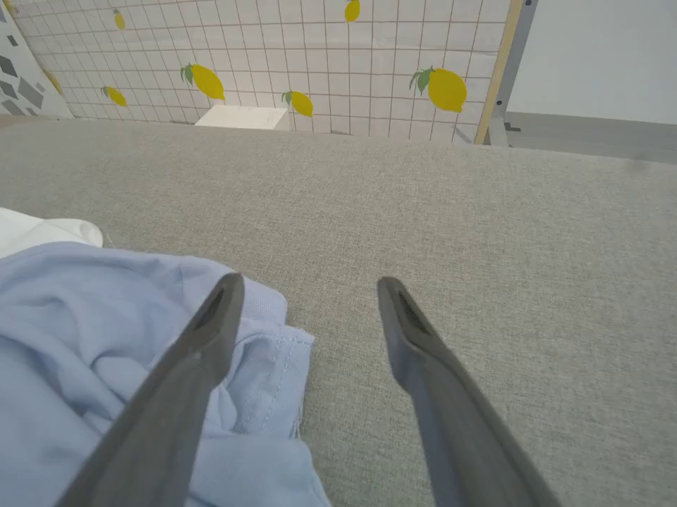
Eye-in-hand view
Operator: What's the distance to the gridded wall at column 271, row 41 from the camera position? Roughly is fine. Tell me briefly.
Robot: Around 77 cm.
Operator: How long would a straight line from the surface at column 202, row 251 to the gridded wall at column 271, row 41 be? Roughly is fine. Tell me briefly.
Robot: The distance is about 72 cm.
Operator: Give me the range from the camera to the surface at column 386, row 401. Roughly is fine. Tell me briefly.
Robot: Around 17 cm.
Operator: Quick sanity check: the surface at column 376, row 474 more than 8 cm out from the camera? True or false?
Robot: true
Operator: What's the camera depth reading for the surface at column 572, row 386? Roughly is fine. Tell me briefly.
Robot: It's 18 cm away.
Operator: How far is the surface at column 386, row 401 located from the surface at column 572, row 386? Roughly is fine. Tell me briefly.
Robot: About 9 cm, straight-line.
